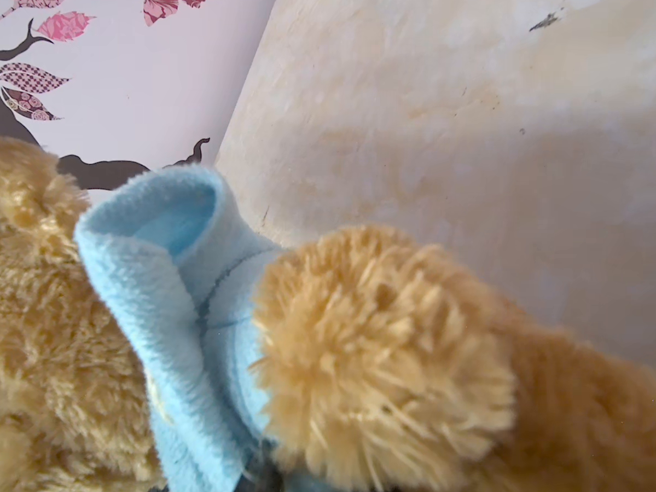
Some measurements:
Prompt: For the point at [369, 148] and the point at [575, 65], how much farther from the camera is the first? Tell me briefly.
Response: 4.5 inches farther.

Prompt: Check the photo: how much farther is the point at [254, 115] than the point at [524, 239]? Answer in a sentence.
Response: The point at [254, 115] is farther by 14.2 inches.

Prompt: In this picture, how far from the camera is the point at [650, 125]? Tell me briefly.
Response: Close to 5.9 inches.

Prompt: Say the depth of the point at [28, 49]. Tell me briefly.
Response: Roughly 21.1 inches.

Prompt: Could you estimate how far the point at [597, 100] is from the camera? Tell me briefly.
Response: Maybe 6.6 inches.

